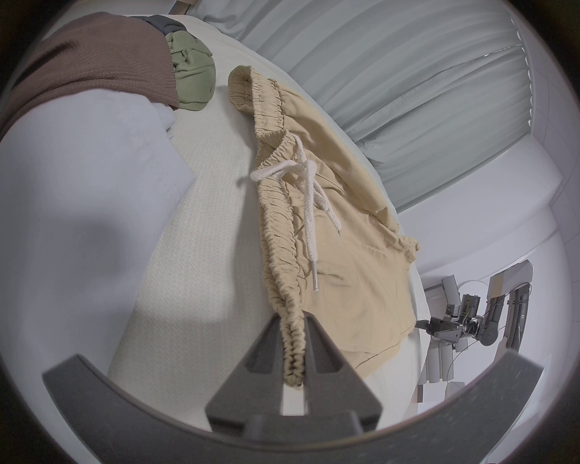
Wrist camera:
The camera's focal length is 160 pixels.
The distance from the camera to the surface at 269,100 exceeds that to the surface at 161,273 by 2.5 in.
The distance from the camera to the surface at 211,207 is 3.7 in.
In this image, the depth of the surface at 251,217 is roughly 4.4 in.
